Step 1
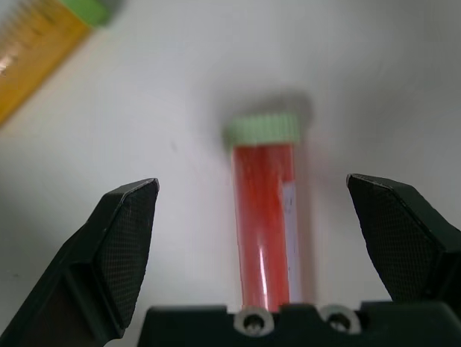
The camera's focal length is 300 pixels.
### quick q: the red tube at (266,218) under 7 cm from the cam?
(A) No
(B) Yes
A

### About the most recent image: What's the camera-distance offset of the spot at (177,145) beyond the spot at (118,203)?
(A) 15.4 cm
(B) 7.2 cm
B

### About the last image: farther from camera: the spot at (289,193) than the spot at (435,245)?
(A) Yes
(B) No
A

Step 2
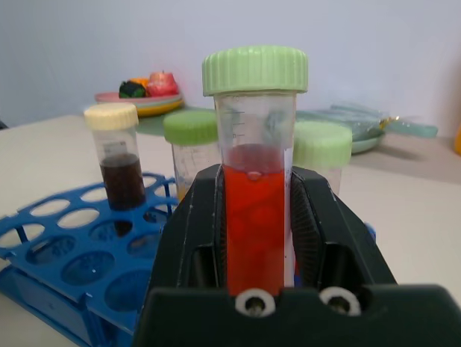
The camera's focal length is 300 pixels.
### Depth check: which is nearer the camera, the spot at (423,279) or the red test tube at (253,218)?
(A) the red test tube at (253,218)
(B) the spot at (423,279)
A

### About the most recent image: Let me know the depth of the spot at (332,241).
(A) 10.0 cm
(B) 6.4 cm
B

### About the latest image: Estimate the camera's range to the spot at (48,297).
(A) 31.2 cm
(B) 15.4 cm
B

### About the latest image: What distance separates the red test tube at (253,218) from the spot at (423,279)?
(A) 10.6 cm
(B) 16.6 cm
B

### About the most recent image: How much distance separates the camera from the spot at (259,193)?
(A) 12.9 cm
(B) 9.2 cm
B

